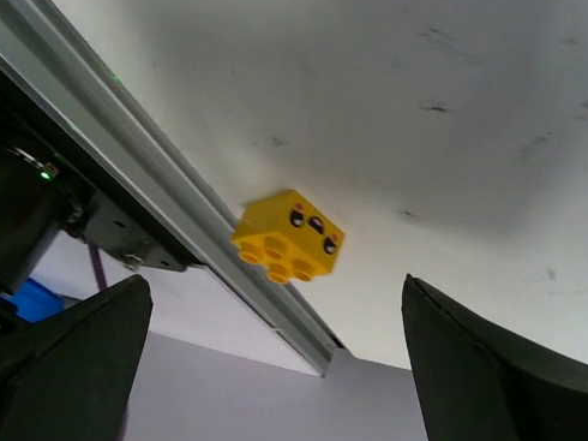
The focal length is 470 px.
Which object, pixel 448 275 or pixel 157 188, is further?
pixel 157 188

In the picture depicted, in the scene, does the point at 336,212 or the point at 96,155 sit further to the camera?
the point at 96,155

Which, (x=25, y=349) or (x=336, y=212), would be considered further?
(x=336, y=212)

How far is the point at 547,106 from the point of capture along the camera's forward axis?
10.9cm

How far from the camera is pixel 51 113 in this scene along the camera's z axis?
18.5 centimetres

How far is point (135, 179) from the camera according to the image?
0.731ft

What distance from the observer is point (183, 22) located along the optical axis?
13.1 centimetres

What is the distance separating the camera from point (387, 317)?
255 mm

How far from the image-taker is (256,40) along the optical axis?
126 mm

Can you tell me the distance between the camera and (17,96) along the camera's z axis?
0.630ft

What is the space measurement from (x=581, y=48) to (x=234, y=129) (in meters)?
0.104

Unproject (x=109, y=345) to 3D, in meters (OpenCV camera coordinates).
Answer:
(-0.046, 0.031, 0.116)

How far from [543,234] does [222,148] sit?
0.114m

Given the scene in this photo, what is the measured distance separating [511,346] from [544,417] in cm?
2.5

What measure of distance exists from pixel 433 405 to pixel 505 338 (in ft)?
0.100

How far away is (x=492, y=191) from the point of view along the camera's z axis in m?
0.140

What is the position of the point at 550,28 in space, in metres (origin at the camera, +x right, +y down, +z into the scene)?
(0.051, -0.038, 0.094)

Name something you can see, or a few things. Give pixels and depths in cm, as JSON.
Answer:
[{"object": "rail", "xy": [115, 159], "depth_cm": 21.1}]
